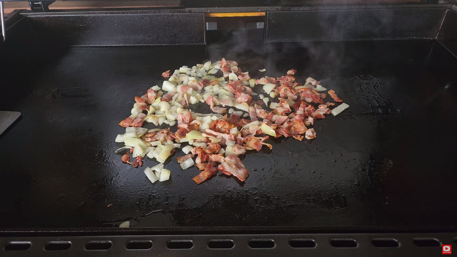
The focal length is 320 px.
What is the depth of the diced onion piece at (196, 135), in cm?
41.6
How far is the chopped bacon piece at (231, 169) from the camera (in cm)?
37.7
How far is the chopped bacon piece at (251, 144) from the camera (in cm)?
41.2
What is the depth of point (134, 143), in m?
0.412
